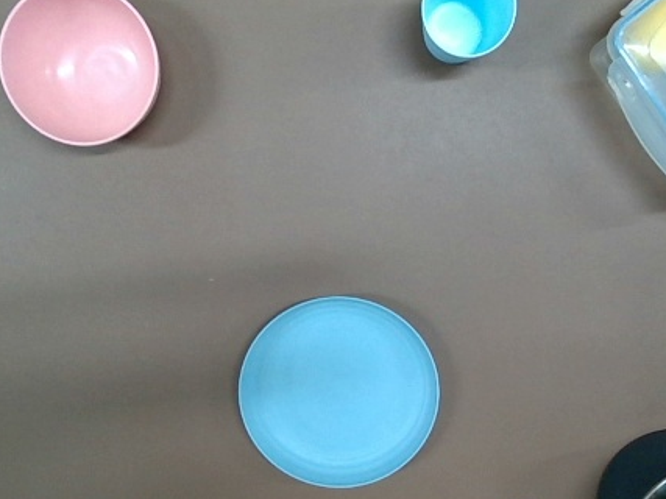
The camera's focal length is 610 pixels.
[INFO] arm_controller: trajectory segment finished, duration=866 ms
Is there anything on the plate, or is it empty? It is empty
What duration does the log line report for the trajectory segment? 866 ms
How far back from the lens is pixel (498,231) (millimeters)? Approx. 591 millimeters.
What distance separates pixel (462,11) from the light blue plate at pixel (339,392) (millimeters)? Approx. 387 millimeters.
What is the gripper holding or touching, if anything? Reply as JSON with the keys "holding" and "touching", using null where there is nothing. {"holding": null, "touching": null}
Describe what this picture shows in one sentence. A grey-brown surface seen from above holds a light blue plate, a pink bowl, a blue cup and part of a clear container with something yellow in it, with a dark object at the bottom right corner.
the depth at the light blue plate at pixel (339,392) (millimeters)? Approx. 615 millimeters.
